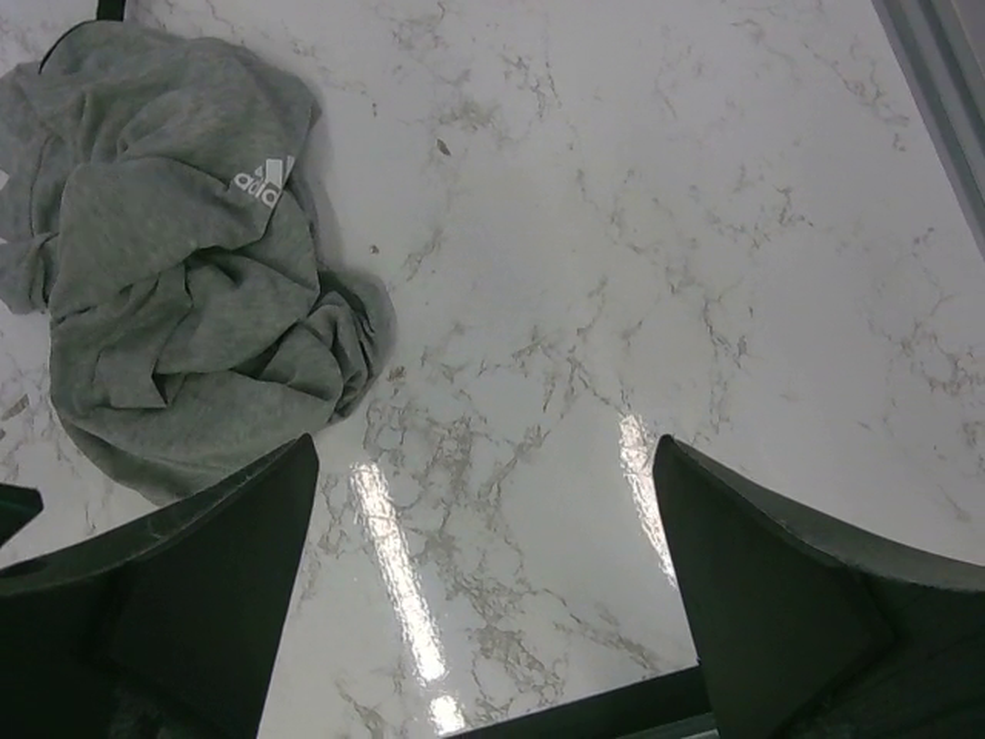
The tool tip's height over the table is 23.1cm.
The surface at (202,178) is 5.6cm above the table.
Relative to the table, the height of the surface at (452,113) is 0.0cm.
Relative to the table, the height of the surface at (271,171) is 3.7cm.
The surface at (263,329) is 4.8cm above the table.
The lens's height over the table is 37.9cm.
